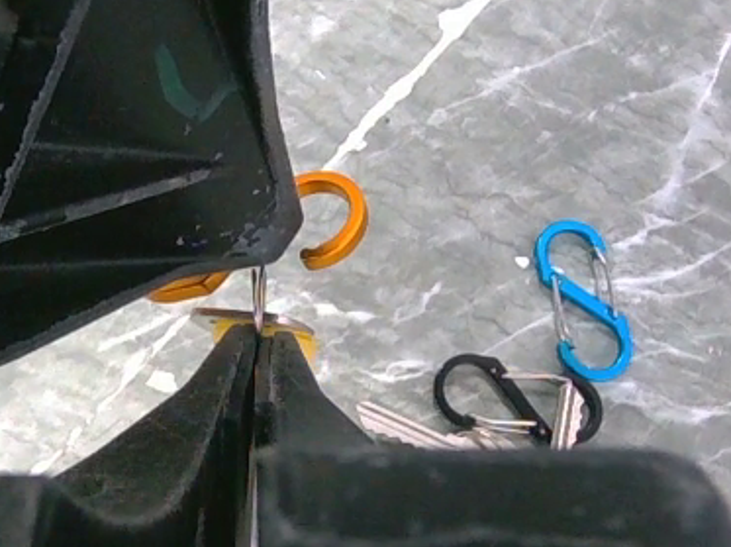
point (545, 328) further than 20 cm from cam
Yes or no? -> Yes.
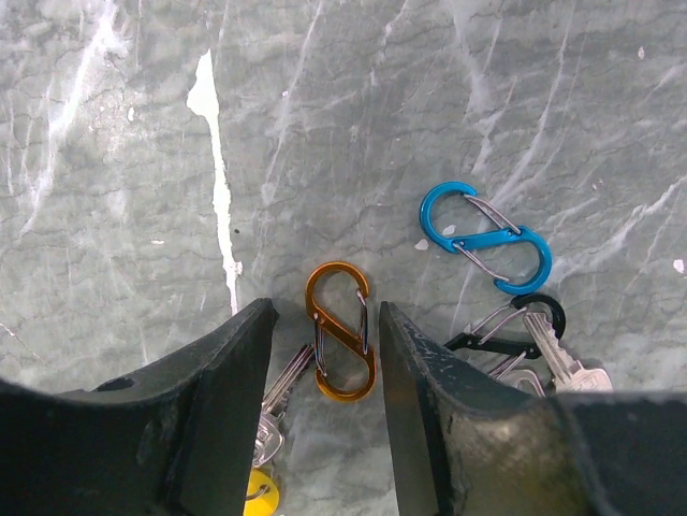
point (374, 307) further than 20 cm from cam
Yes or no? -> No.
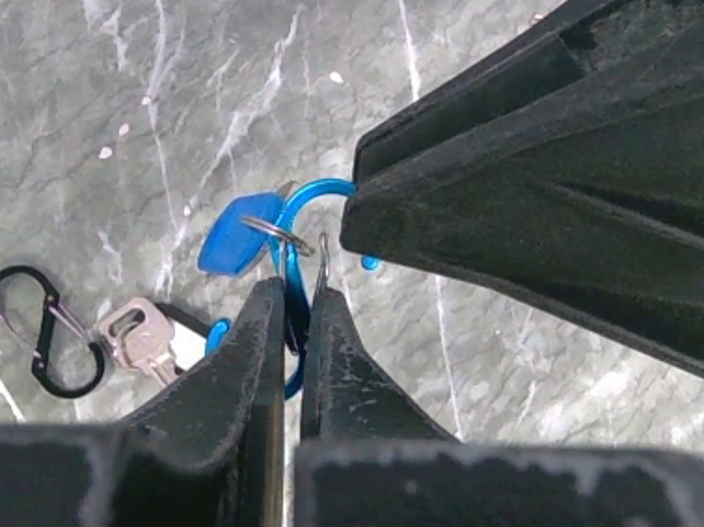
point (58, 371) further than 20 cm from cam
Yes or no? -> Yes.
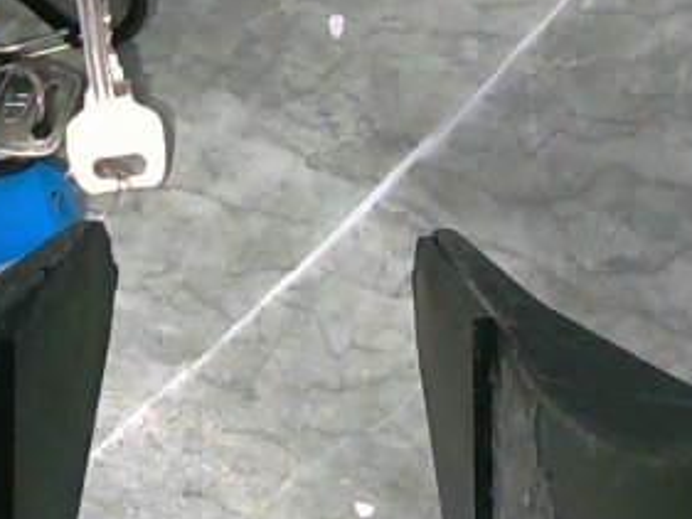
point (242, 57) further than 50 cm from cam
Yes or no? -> No.
